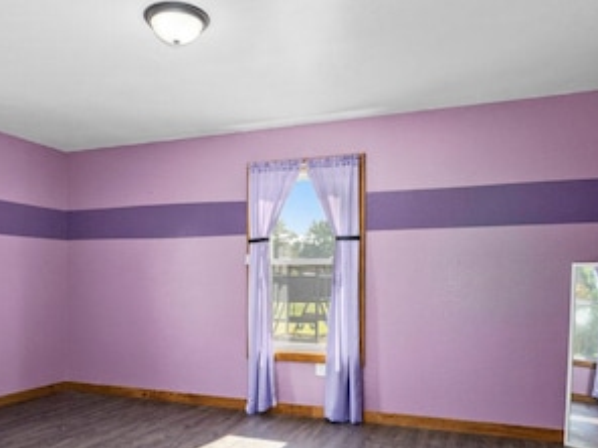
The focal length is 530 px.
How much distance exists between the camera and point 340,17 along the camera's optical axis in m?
3.01

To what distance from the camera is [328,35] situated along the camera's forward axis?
3.22 m

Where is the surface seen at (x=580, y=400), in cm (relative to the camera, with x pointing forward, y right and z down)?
(385, 204, 130)

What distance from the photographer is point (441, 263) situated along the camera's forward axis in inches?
172

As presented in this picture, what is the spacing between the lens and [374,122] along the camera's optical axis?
472cm

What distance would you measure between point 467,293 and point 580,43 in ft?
6.14

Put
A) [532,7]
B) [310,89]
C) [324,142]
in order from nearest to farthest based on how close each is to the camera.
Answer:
[532,7]
[310,89]
[324,142]

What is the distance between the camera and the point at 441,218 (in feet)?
14.5

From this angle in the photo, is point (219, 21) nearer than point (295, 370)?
Yes

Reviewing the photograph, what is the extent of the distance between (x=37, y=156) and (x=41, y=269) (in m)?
1.17

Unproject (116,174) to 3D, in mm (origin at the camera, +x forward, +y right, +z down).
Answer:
(5560, -1950, -497)

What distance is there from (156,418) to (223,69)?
2.90 m

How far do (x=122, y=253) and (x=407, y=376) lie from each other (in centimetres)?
312

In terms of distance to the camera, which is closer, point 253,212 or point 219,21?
point 219,21

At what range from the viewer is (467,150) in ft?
14.6

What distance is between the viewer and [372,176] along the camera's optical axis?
4.64 meters

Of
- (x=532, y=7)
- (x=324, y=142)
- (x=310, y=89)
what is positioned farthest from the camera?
(x=324, y=142)

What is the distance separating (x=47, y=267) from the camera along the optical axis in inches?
212

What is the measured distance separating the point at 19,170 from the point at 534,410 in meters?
5.10

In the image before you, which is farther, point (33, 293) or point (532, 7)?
point (33, 293)

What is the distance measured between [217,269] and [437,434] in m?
2.45

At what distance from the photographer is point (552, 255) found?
414cm

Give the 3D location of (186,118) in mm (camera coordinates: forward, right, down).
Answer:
(4724, -1004, -905)
